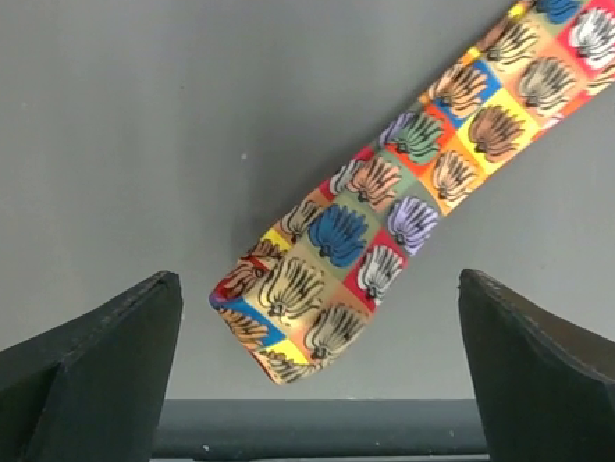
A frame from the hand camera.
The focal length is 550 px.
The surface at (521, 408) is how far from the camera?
10.3 centimeters.

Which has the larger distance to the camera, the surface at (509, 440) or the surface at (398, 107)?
The surface at (398, 107).

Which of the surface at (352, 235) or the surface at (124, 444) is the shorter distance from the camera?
The surface at (124, 444).

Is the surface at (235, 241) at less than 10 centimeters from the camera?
No.

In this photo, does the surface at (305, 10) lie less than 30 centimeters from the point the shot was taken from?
Yes.

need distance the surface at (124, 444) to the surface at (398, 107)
13.2 centimeters.

